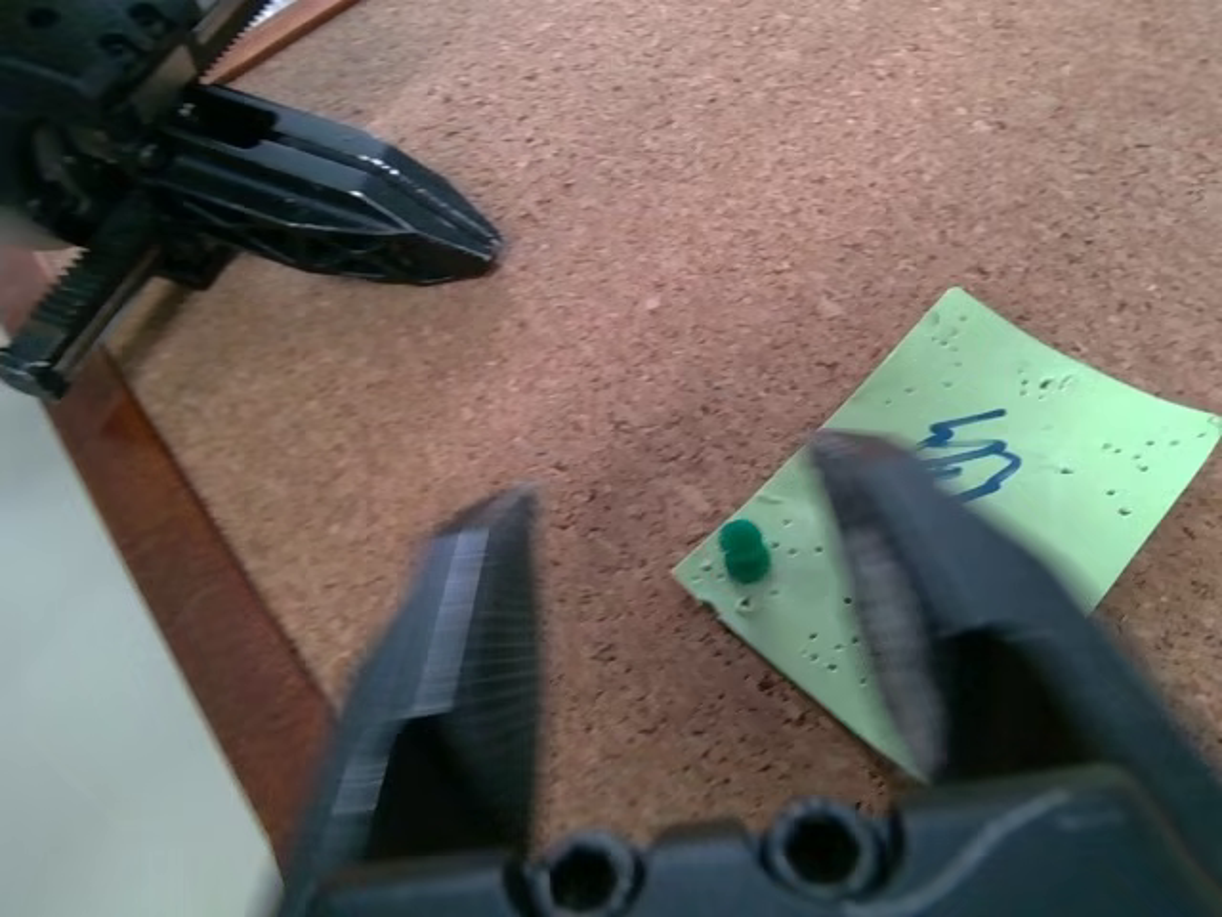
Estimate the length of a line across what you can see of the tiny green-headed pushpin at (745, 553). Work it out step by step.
Actual size ≈ 1.1 cm
Opposite edges: (734, 519), (754, 581)
Size in the image = √((754 − 734)² + (581 − 519)²) = 65 px
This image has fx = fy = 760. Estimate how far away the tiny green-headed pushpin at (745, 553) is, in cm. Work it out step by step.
Depth = focal length × actual size ÷ size in the image = 760 × 1.1 ÷ 65 = 12.9 cm
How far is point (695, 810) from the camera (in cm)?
11.1
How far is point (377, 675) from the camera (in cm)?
7.2
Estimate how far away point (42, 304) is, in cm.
15.4
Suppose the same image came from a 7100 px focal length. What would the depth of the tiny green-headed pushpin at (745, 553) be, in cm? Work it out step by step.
Depth = focal length × actual size ÷ size in the image = 7100 × 1.1 ÷ 65 = 120.2 cm
